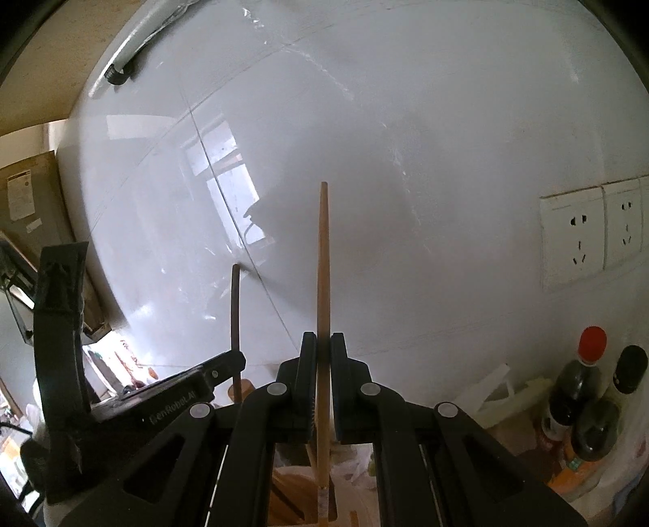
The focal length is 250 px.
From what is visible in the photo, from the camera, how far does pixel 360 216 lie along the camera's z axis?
18.8 cm

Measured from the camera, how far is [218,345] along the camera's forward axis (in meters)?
0.303

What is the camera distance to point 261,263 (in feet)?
0.755

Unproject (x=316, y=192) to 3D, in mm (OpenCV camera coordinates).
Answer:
(-8, -67, 188)

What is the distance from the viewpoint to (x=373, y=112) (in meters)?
0.150

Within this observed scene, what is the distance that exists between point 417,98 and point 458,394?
0.294 m

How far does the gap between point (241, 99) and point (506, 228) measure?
0.245 m

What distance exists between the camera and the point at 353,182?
178 mm

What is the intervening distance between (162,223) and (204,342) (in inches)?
6.71

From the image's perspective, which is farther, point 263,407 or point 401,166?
point 401,166

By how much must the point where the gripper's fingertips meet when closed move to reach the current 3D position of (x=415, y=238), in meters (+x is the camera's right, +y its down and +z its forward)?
(0.068, -0.066, 0.055)

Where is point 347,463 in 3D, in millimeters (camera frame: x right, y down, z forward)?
(31, 279, 295)

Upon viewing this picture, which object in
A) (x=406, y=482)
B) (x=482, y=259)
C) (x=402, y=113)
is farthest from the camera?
(x=482, y=259)

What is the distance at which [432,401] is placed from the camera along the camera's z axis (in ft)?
0.813

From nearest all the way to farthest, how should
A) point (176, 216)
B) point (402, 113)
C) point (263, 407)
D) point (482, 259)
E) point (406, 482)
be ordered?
point (406, 482), point (263, 407), point (402, 113), point (482, 259), point (176, 216)

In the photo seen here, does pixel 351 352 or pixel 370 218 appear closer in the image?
pixel 370 218

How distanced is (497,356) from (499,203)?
0.156 m

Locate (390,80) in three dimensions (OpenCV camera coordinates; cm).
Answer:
(4.6, -14.1, 13.3)

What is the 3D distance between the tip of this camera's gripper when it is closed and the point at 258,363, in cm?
20.1

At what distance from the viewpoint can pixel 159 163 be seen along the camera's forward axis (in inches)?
8.33

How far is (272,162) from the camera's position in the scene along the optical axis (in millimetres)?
185

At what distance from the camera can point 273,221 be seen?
20.8 cm

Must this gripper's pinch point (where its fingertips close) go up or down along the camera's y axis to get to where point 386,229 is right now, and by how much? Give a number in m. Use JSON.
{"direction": "up", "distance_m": 0.073}

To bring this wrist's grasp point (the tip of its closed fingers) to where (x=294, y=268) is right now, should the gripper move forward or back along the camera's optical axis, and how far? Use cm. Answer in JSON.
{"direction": "forward", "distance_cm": 9.3}

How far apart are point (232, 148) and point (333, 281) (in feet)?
0.490

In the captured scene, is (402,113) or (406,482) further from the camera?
(402,113)

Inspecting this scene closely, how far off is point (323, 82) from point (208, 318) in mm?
283
